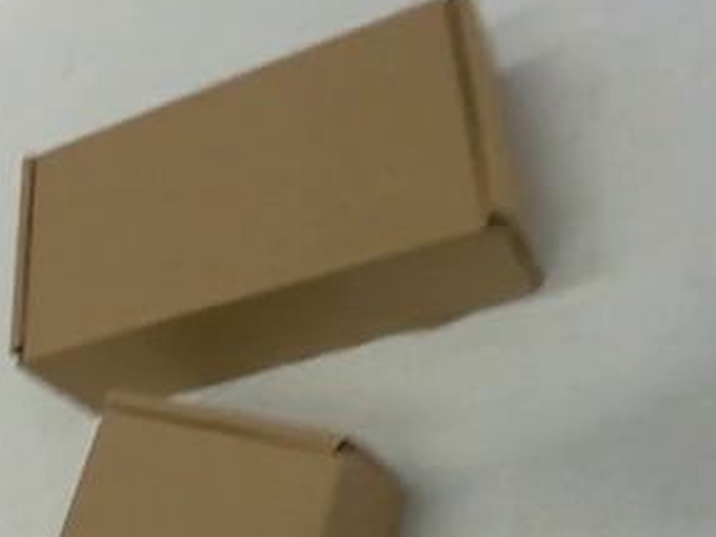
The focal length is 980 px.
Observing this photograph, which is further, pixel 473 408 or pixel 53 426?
pixel 53 426

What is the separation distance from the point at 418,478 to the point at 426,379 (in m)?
0.03

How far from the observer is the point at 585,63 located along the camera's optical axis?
1.215 feet

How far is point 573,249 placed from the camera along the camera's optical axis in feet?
1.11

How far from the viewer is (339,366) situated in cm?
34.9

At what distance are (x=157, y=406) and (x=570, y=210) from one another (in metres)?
0.15

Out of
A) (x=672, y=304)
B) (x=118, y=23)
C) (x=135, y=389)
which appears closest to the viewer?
(x=672, y=304)

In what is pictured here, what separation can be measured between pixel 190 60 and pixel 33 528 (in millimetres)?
223

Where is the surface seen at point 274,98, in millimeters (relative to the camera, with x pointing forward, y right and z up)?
(348, -30, 59)

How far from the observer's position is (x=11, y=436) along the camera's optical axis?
1.293 ft

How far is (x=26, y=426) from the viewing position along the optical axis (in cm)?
39.2

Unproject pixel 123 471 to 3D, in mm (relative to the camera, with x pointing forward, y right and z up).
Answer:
(301, -74, -64)

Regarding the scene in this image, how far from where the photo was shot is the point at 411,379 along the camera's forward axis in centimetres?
33.7

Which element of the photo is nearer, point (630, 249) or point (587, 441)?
point (587, 441)

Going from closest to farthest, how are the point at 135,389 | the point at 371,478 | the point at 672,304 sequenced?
the point at 371,478 → the point at 672,304 → the point at 135,389

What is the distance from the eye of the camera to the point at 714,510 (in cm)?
28.4

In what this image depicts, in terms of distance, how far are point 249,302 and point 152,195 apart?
0.06 metres

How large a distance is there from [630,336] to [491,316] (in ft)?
0.14

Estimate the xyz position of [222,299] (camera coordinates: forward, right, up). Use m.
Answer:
(0.317, -0.044, -0.010)

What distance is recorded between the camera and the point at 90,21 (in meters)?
0.50

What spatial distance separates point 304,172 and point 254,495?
0.358 ft

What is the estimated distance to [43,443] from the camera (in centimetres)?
38.5

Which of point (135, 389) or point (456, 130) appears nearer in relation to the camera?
point (456, 130)
